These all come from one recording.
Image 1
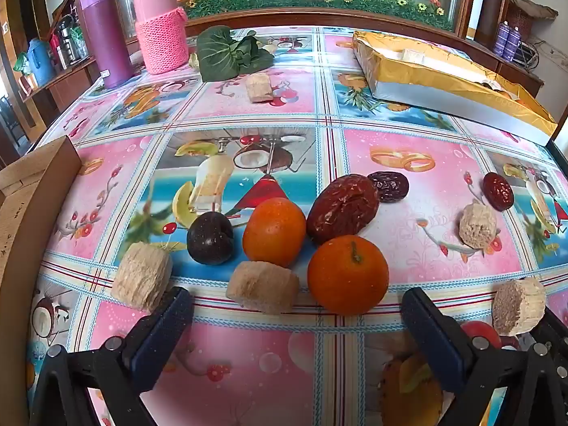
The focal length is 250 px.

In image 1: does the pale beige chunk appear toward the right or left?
Left
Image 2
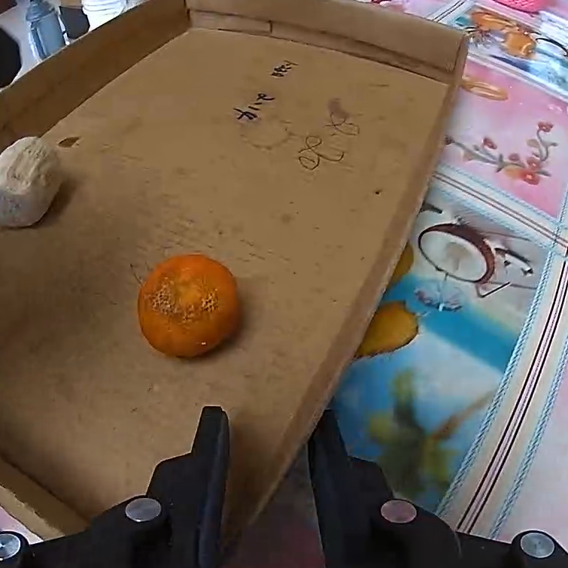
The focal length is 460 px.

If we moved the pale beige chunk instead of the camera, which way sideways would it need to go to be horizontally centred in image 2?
Right
